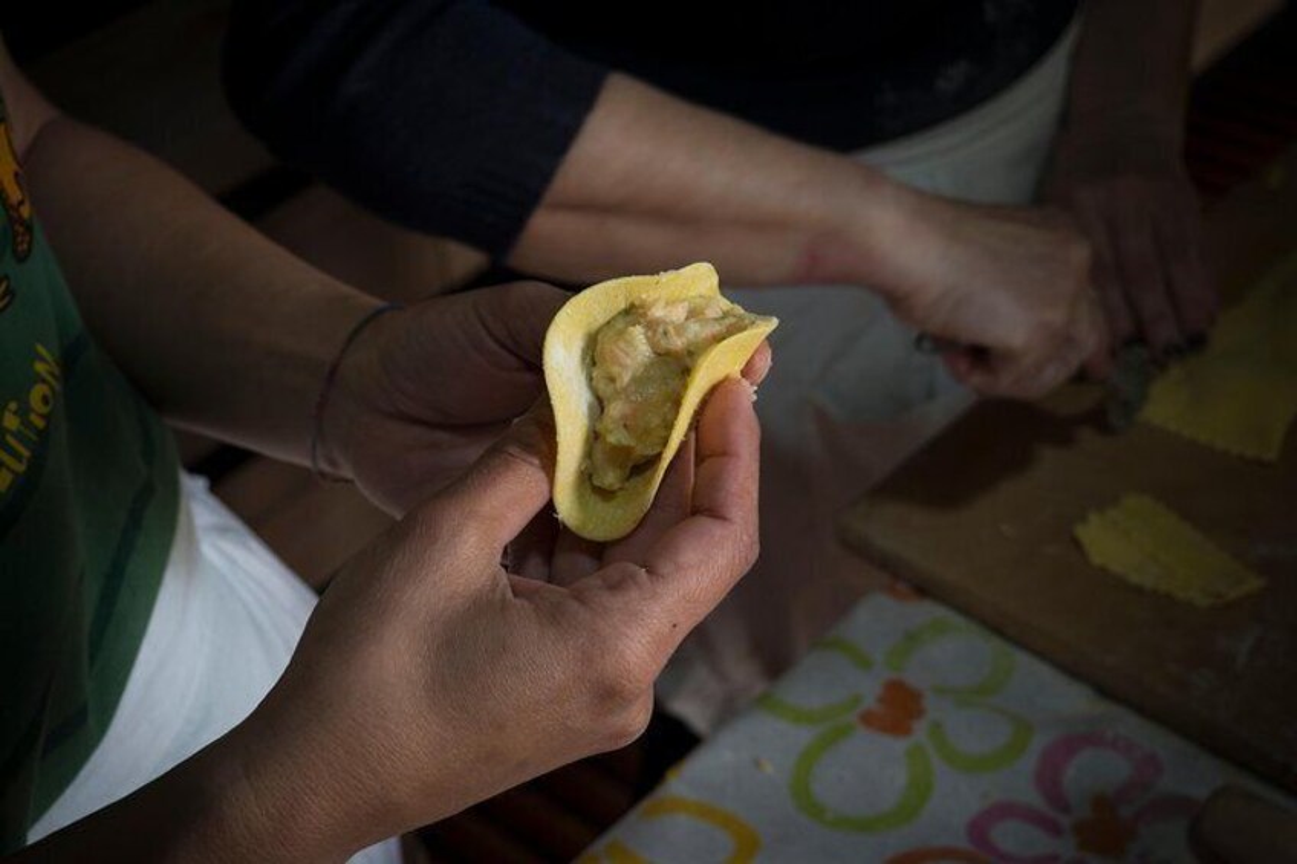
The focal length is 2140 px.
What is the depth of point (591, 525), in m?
0.606
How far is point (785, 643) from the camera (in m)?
1.051
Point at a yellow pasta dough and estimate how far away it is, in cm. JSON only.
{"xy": [588, 404], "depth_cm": 61.1}
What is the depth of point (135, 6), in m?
0.978
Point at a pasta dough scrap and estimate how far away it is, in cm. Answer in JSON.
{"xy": [1163, 554], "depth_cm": 80.5}
